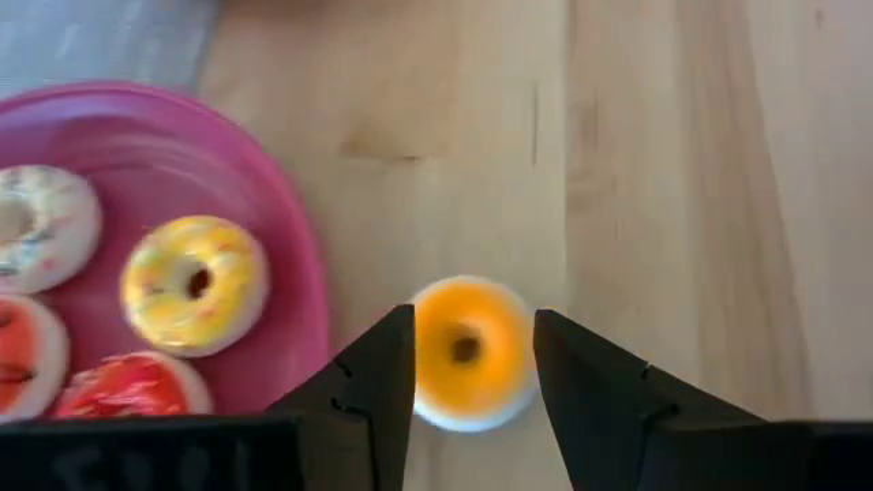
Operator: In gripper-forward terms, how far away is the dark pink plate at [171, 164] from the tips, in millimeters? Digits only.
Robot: 98
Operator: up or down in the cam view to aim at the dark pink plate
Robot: up
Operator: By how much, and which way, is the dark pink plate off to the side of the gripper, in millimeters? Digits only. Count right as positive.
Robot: -130
